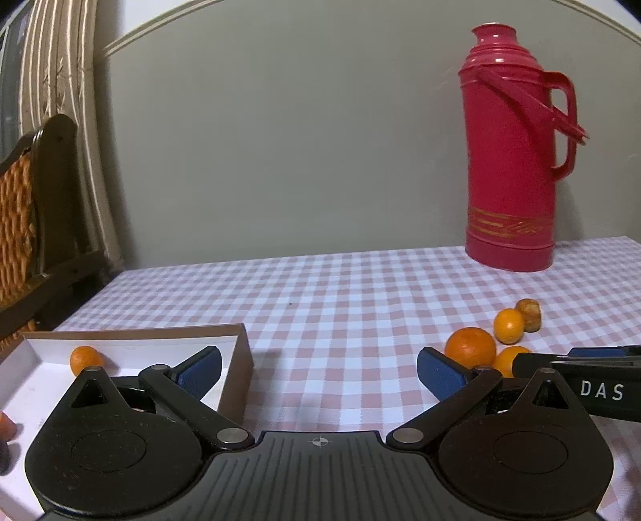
- camera depth of the box near <240, 361>: 0.212m
- estimated 3D distance, the box near <240, 361> to pixel <348, 182>: 0.368m
- closest between pixel <467, 77> and pixel <214, 374>: Pixel <214, 374>
- pixel <242, 415> depth value: 0.196m
- nearest to cam (pixel <387, 299>|pixel <381, 213>): Pixel <387, 299>
